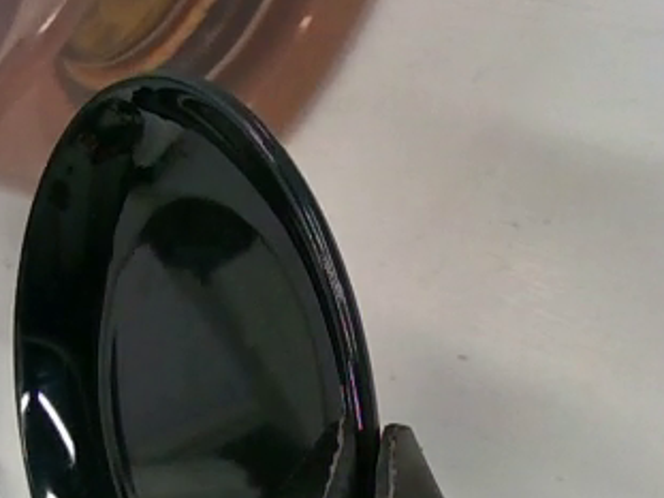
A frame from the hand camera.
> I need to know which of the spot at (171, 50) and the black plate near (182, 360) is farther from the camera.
The spot at (171, 50)
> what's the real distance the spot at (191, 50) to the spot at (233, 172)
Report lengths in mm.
337 mm
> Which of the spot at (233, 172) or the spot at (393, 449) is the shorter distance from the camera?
The spot at (393, 449)
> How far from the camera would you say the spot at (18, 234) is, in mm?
649 mm
